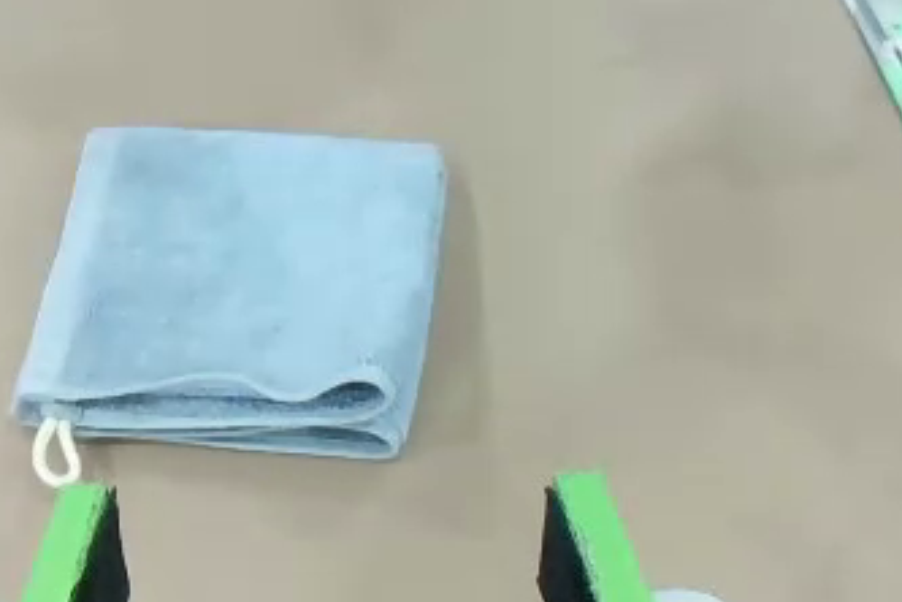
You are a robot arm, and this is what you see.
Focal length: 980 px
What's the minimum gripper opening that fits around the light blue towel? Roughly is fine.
178 millimeters

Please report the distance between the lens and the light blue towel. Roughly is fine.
452 millimeters

